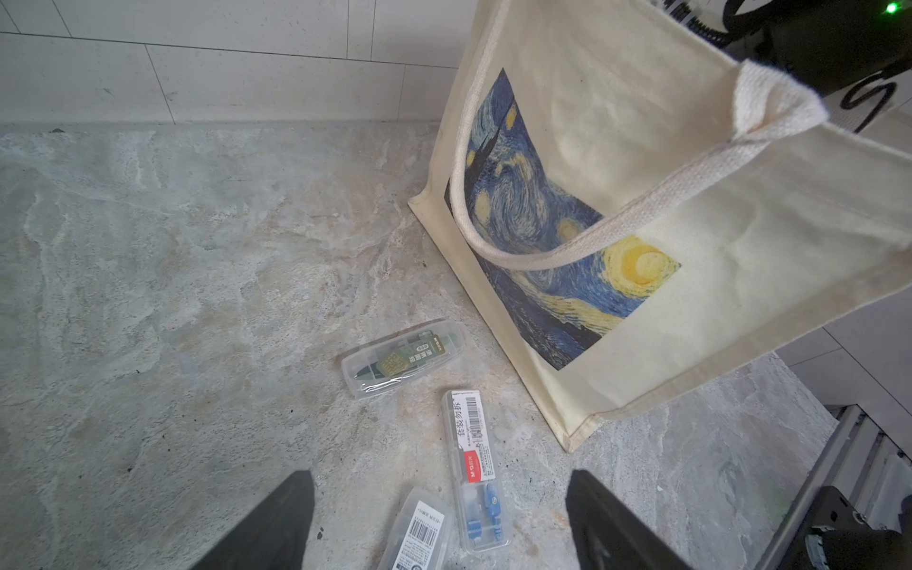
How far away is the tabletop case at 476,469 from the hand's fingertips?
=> roughly 8.2 in
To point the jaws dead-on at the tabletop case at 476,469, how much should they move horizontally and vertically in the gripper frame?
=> right: 1.1 in; down: 6.4 in
